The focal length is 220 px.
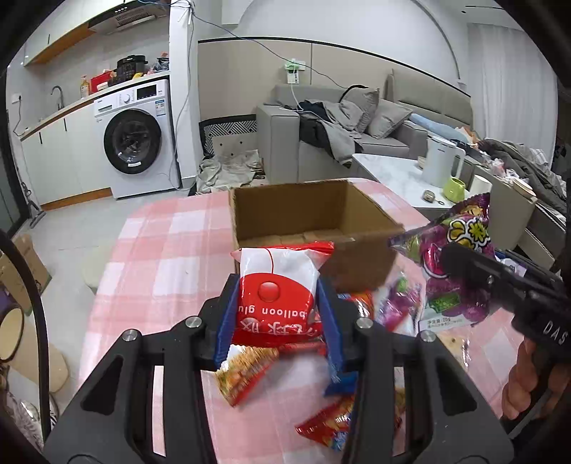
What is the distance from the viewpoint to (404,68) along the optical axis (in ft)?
6.970

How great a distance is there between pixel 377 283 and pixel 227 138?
236.6cm

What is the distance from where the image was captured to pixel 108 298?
1.004ft

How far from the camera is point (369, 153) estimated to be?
5.941 feet

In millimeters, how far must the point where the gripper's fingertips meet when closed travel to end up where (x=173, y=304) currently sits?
279

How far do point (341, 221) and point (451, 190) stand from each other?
0.851 m

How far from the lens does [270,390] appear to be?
8.58 inches

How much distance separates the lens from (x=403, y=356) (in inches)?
2.33

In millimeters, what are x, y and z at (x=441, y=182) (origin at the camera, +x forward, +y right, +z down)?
(1002, 937, -239)

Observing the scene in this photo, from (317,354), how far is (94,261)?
1.582 metres

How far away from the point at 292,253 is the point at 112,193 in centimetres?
229.6

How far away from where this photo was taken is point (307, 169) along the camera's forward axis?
173.2cm

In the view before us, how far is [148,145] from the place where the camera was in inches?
61.98

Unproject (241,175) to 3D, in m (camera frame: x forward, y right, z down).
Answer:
(1.952, -0.346, -0.439)

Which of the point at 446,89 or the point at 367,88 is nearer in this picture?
the point at 367,88

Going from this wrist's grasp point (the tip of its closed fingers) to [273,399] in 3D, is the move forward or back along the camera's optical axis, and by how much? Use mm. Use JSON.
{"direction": "forward", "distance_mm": 76}

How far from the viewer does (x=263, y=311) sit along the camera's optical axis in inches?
4.05

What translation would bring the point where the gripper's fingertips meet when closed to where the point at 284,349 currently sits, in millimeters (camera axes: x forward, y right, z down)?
(137, 7, 139)

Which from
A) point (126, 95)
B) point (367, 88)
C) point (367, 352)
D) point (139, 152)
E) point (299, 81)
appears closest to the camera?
point (367, 352)

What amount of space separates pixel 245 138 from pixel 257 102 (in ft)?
1.462

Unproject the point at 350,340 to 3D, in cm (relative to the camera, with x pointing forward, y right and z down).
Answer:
(7.0, 2.6, 4.3)

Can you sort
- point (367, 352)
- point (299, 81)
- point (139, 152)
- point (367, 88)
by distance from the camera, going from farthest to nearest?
point (299, 81) > point (367, 88) > point (139, 152) > point (367, 352)

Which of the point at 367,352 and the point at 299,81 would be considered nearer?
the point at 367,352

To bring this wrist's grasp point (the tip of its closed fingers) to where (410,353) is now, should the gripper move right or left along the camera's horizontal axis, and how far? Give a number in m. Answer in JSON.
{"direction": "right", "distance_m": 0.048}

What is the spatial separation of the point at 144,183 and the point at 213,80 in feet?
4.412

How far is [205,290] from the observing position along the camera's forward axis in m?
0.351

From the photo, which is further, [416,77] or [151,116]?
[416,77]
